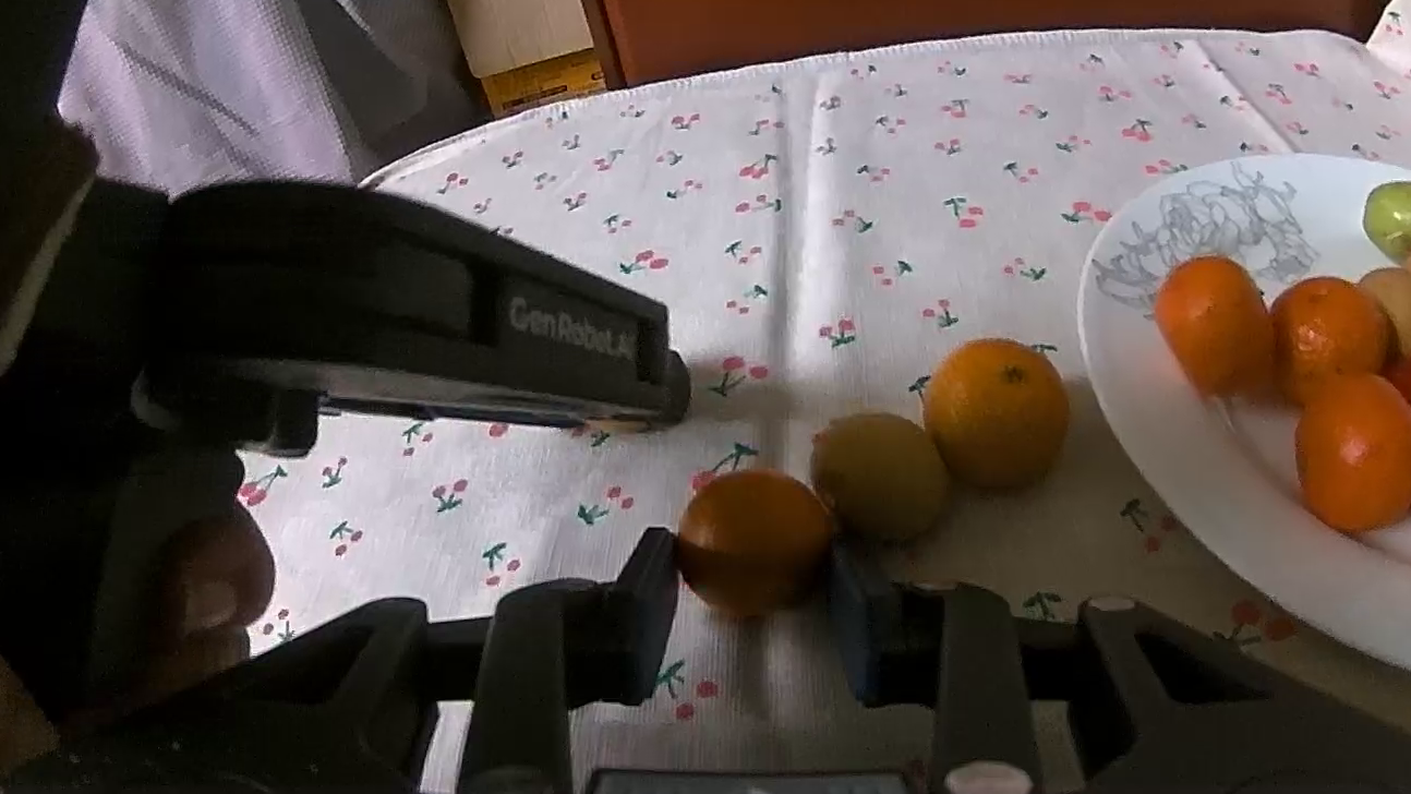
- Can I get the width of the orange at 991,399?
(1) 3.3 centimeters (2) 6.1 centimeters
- 1
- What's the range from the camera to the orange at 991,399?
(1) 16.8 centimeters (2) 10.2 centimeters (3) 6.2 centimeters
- 1
